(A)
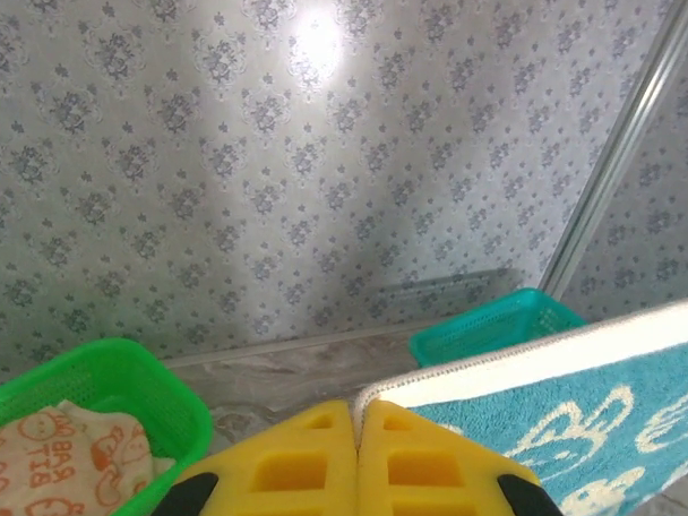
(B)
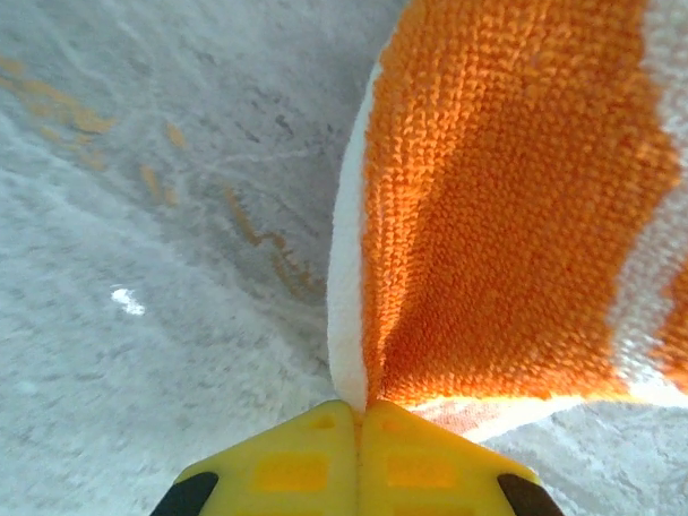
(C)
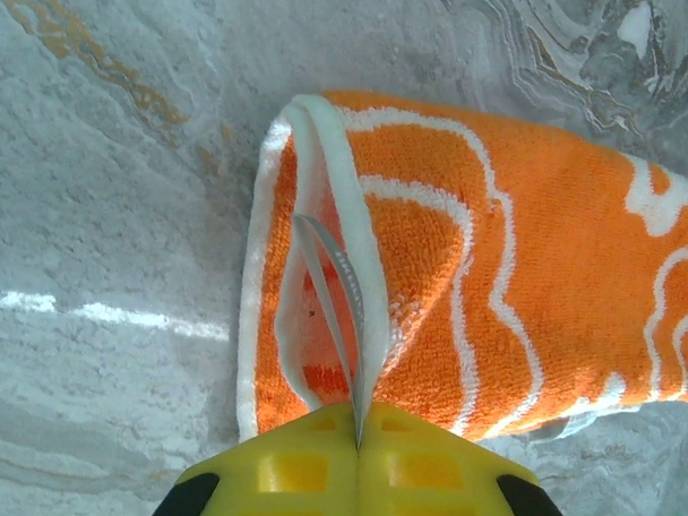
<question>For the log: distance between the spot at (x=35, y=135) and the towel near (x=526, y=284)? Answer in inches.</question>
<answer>approx. 5.7 inches</answer>
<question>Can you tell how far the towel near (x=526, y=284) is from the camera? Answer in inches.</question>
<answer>approx. 5.7 inches</answer>
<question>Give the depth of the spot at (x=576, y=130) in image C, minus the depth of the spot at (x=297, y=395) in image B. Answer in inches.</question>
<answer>3.4 inches</answer>
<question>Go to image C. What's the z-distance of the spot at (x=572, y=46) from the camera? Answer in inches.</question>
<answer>approx. 6.7 inches</answer>
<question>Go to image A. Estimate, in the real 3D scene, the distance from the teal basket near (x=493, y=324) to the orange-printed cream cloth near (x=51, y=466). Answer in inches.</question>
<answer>approx. 28.9 inches</answer>
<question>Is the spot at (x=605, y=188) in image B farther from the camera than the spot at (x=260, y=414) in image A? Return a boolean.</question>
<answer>false</answer>
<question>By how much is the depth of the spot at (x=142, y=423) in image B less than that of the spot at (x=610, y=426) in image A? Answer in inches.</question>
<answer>1.9 inches</answer>
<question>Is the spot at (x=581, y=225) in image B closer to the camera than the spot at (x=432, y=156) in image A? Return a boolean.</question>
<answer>true</answer>
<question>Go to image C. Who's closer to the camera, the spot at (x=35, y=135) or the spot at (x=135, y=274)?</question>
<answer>the spot at (x=35, y=135)</answer>
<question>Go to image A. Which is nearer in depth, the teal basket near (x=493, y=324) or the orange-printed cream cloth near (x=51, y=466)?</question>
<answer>the orange-printed cream cloth</answer>
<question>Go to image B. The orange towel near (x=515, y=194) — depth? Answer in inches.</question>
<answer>approx. 3.0 inches</answer>
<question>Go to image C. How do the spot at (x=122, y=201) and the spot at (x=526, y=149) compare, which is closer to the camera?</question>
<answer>the spot at (x=122, y=201)</answer>
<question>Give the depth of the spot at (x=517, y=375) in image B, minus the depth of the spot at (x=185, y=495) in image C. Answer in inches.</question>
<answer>0.9 inches</answer>
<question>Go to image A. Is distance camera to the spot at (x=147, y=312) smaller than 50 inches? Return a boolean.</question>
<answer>true</answer>
